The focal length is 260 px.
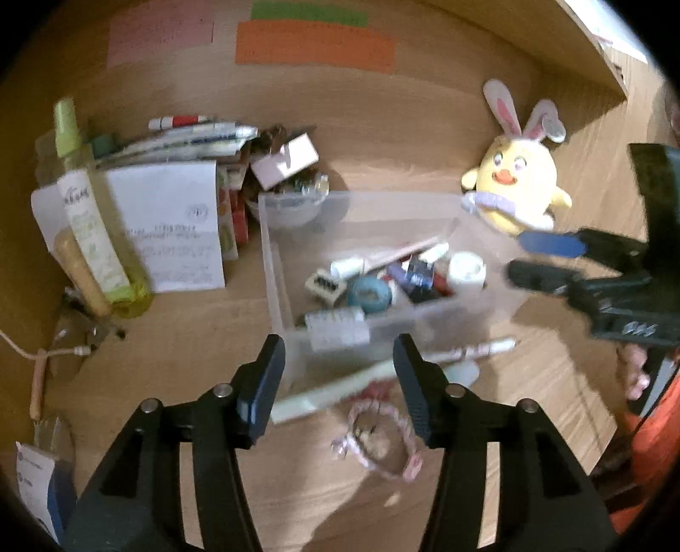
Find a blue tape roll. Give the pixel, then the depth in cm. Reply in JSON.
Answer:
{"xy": [369, 292], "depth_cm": 24.4}

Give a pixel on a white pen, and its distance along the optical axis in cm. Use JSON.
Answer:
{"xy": [480, 350], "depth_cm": 21.6}

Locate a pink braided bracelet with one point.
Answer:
[383,437]

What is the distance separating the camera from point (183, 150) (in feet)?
0.592

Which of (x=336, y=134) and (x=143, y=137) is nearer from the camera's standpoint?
(x=143, y=137)

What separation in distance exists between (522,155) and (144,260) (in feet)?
1.742

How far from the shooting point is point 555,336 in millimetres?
244

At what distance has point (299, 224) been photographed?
27.6cm

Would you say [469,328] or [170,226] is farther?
[469,328]

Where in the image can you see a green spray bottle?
(89, 220)

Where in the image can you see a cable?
[62,351]

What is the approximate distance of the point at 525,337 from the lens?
24.2 cm

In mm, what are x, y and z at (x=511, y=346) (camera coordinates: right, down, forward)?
(180, 75, 223)

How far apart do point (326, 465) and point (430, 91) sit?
47.2 centimetres

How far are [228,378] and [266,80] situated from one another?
1.092ft

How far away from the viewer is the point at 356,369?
0.205 m

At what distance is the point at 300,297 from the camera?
256 mm

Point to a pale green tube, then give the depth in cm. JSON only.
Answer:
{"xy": [340, 389], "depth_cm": 18.4}

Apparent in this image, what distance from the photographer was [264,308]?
0.791 ft

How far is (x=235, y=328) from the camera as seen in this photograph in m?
0.221

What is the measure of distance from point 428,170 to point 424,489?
45.4 cm

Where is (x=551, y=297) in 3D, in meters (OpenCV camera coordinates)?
(0.317, 0.034, 0.295)

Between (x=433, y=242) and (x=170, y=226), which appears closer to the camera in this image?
(x=170, y=226)
